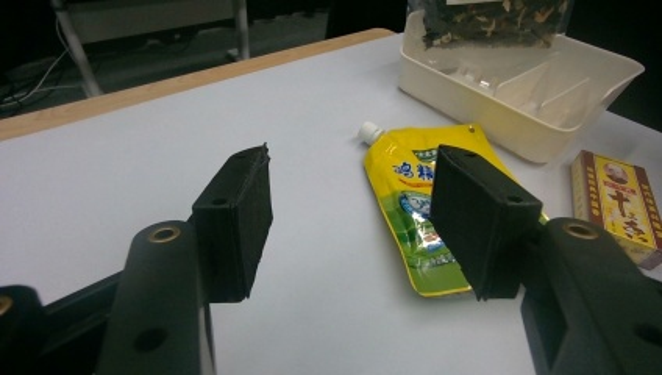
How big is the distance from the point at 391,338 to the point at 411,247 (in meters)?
0.064

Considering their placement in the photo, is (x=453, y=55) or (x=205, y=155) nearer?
(x=205, y=155)

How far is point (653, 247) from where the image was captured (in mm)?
266

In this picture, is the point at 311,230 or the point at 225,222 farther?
the point at 311,230

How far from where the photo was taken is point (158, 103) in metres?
0.380

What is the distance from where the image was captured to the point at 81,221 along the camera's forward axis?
25.6 centimetres

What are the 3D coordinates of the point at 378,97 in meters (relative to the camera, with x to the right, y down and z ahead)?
(0.062, -0.117, 0.442)

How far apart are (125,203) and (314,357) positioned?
7.60 inches

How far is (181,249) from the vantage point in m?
0.069

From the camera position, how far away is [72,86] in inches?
61.81

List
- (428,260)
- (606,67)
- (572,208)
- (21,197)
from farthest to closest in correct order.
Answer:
1. (606,67)
2. (572,208)
3. (21,197)
4. (428,260)

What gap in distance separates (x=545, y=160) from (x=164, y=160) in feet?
1.262

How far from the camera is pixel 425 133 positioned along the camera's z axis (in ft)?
1.235

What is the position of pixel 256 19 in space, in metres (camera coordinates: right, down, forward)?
(-0.507, -1.152, 2.311)

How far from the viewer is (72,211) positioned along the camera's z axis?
10.30 inches

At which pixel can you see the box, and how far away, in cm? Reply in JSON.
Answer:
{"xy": [622, 203], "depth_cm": 30.0}

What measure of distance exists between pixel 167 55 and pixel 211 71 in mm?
1736

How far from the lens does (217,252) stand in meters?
0.078

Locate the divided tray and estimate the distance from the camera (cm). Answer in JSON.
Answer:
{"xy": [516, 86], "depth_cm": 39.2}
